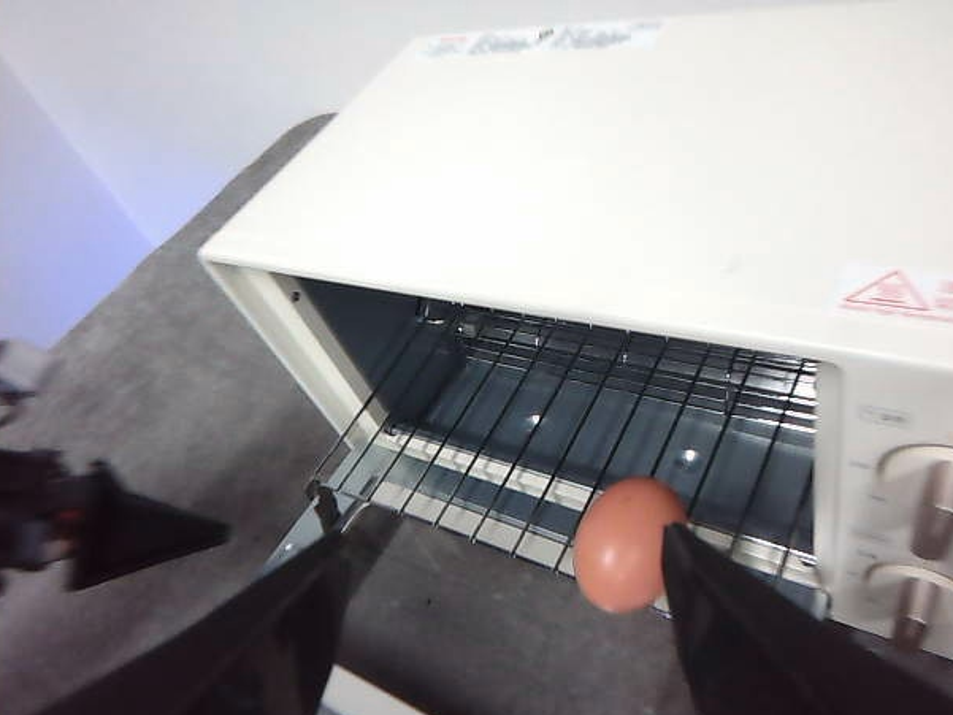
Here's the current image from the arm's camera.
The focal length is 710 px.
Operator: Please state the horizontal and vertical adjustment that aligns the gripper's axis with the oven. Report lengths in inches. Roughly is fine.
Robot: 3 to the right, then 2 up
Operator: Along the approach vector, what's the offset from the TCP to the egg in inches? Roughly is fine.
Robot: 5
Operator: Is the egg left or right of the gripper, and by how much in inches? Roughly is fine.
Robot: 2 to the right
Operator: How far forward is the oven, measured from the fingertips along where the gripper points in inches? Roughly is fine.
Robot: 7
